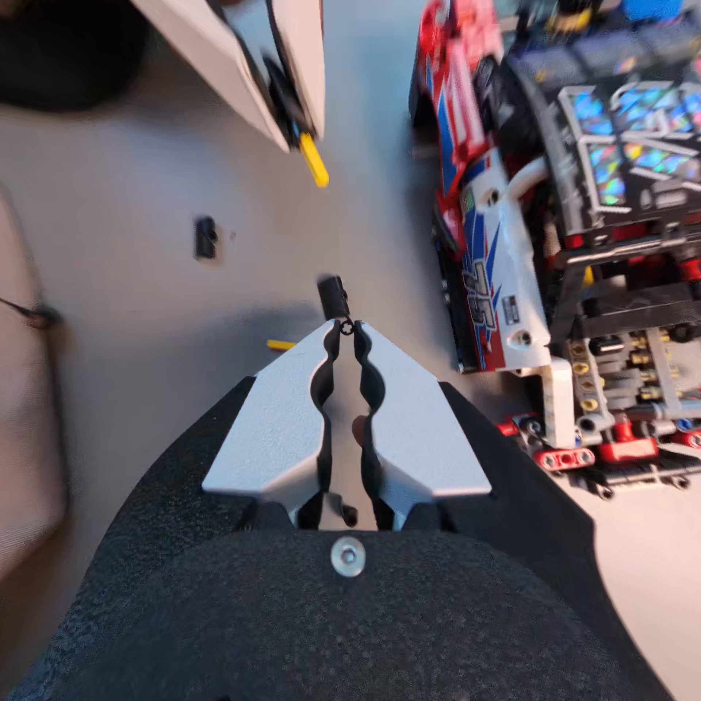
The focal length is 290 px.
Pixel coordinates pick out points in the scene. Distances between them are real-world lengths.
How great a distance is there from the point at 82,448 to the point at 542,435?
0.844 feet

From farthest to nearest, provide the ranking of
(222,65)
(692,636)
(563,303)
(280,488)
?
(692,636) > (563,303) > (222,65) > (280,488)

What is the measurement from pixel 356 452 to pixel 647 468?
0.130m

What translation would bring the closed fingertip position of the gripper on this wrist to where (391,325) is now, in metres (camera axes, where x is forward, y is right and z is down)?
(0.021, 0.024, 0.000)

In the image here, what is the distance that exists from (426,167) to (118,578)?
0.714 ft

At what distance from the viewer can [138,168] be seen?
0.193 metres

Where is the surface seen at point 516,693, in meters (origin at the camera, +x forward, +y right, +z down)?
(0.037, 0.021, 0.043)

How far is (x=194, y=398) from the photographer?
178 mm

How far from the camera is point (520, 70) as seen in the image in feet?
0.373

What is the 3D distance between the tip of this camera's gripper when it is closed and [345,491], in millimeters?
95

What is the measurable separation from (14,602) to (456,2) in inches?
15.59

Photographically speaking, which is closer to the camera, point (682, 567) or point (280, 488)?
point (280, 488)

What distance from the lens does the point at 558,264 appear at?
108 mm

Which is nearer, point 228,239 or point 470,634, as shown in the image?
point 470,634

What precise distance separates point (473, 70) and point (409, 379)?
0.481 feet

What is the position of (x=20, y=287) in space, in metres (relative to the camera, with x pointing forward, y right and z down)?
(0.188, -0.212, -0.041)

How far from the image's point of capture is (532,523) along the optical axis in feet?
0.190

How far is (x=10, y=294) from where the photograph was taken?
183 mm

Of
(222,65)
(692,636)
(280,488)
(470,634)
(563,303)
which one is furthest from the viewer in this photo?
(692,636)

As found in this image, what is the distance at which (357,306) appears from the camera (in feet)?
0.579

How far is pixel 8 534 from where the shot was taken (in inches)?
5.89

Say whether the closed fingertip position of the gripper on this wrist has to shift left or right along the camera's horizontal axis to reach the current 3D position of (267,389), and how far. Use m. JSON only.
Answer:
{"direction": "left", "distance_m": 0.026}

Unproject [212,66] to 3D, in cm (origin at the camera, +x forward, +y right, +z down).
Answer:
(9.1, -4.3, -8.8)

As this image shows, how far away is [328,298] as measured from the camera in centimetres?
17.2

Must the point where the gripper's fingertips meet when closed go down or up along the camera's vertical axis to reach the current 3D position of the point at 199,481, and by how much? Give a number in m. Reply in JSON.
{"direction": "down", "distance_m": 0.043}

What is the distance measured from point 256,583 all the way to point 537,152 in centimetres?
16.6

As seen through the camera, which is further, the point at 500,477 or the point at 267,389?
the point at 267,389
